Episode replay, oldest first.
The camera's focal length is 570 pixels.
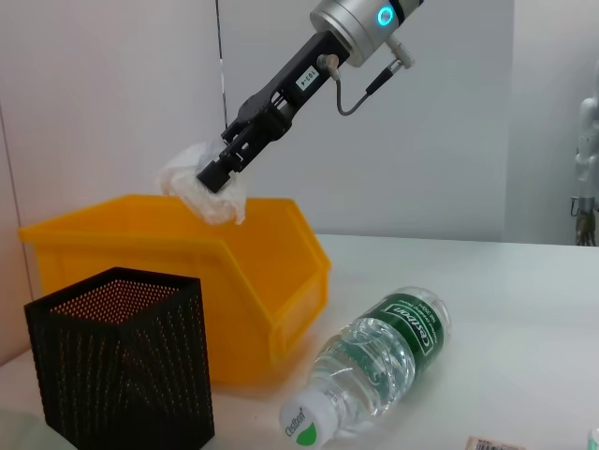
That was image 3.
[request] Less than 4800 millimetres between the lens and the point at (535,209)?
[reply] Yes
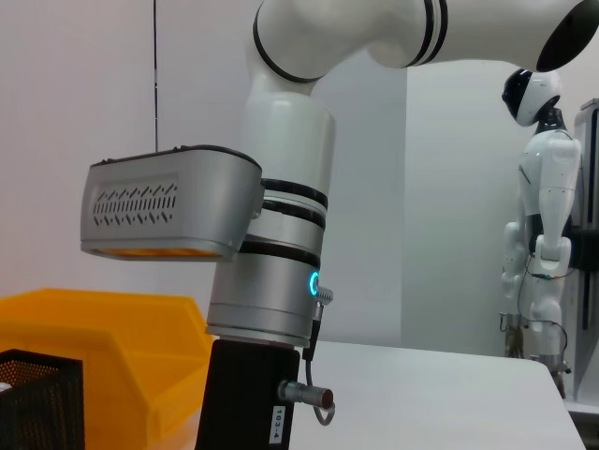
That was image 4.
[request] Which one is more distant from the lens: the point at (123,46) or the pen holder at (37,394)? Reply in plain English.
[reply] The point at (123,46) is further away.
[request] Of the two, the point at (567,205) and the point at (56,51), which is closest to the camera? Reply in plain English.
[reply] Looks like the point at (56,51).
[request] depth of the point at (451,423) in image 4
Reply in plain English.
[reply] Roughly 571 millimetres.
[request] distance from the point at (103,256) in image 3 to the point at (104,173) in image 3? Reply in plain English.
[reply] Close to 206 millimetres.
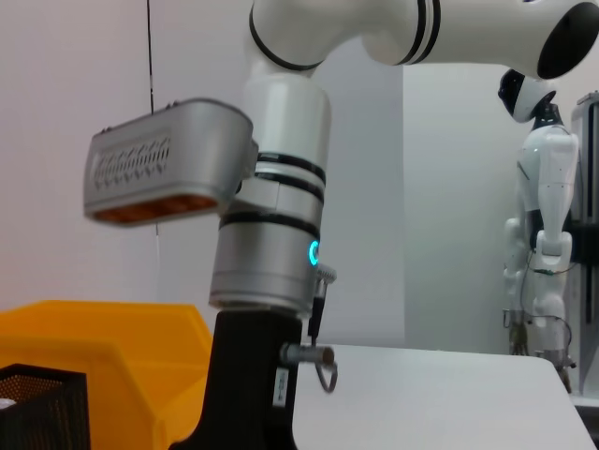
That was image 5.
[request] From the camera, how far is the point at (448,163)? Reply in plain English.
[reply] Close to 2512 millimetres.
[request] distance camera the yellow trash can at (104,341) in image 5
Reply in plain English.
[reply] Its depth is about 451 millimetres.
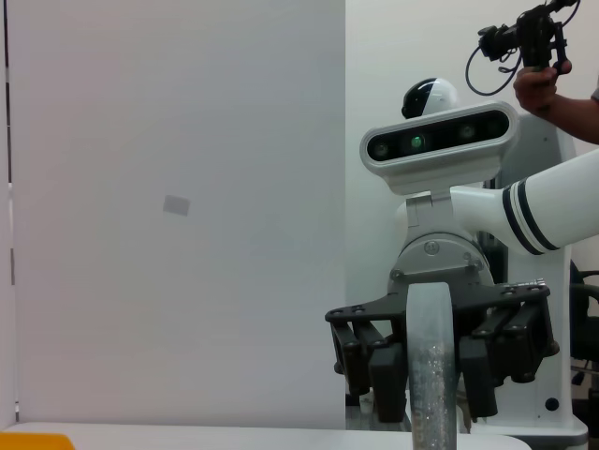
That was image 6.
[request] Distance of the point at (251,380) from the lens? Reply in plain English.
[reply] The point at (251,380) sits about 685 millimetres away.
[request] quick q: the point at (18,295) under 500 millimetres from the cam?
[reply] No
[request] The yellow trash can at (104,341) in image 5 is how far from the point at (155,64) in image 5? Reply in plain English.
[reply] The distance is about 589 millimetres.
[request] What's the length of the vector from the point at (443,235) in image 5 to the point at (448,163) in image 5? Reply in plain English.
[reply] My estimate is 315 millimetres.
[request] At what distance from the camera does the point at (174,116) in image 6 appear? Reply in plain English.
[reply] The point at (174,116) in image 6 sits about 670 millimetres away.
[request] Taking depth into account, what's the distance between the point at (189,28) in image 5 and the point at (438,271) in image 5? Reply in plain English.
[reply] roughly 1908 millimetres
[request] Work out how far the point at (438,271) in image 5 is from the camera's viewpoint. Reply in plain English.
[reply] Close to 2554 millimetres.
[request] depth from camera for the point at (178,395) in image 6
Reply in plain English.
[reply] The point at (178,395) in image 6 sits about 690 millimetres away.
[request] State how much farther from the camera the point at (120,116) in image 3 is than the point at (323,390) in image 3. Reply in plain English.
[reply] Estimated 293 millimetres.
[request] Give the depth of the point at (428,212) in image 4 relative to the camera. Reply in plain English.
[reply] Maybe 2552 millimetres.
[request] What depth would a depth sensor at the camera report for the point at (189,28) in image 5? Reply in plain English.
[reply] Approximately 904 millimetres.
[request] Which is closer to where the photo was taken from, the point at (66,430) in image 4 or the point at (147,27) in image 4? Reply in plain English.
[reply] The point at (66,430) in image 4 is closest.
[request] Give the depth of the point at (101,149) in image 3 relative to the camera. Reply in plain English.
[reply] The depth is 607 millimetres.
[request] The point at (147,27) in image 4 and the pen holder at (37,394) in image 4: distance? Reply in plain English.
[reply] Looks like 681 millimetres.
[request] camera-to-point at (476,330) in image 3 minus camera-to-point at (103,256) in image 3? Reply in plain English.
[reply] About 78 millimetres further away.
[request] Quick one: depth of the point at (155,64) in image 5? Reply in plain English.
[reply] The camera is 920 millimetres from the point at (155,64) in image 5.
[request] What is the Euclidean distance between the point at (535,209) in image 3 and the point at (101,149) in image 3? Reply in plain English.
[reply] Around 2184 millimetres.
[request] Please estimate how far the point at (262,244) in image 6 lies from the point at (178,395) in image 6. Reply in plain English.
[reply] Estimated: 209 millimetres.
